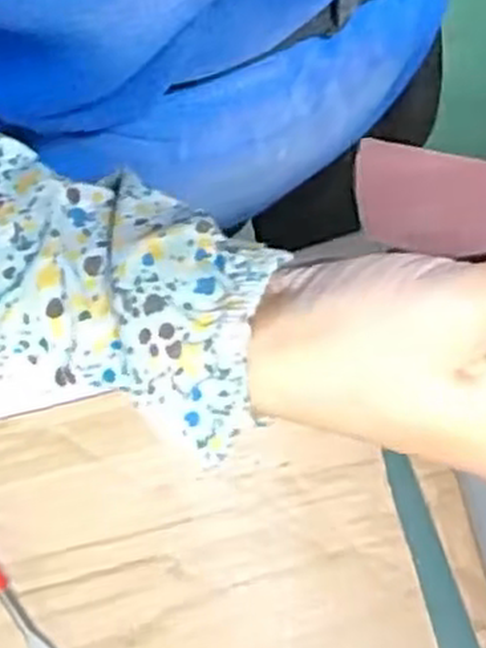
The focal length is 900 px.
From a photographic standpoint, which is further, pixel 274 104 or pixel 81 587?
pixel 81 587

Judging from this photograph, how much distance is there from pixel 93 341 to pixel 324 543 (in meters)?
0.22

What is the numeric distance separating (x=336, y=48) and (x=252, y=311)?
18.3 centimetres

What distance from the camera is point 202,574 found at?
0.42 meters

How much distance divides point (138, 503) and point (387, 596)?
120 mm

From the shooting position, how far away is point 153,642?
1.332 ft

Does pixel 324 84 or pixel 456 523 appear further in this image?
pixel 456 523

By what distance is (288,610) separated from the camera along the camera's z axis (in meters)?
0.42

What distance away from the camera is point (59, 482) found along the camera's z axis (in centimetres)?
41.6

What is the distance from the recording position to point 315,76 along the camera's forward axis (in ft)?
1.23

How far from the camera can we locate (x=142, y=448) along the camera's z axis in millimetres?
414

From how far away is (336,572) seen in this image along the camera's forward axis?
421 millimetres

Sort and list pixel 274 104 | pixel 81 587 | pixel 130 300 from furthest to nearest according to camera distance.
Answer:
pixel 81 587 > pixel 274 104 > pixel 130 300

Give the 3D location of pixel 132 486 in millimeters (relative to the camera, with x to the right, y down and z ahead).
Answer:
(-51, 75, 413)

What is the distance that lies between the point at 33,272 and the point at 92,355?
2.8 centimetres

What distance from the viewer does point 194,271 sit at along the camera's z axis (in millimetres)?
246

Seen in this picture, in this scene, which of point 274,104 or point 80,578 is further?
point 80,578

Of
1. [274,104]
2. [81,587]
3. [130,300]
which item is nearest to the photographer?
[130,300]

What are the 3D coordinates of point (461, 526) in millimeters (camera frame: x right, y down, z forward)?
(100, 94, 429)

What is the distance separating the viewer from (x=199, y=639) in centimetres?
41.0

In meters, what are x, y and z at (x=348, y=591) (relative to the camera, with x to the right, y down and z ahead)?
(0.048, 0.122, 0.419)

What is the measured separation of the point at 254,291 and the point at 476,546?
0.787 ft

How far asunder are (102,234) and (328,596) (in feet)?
0.77
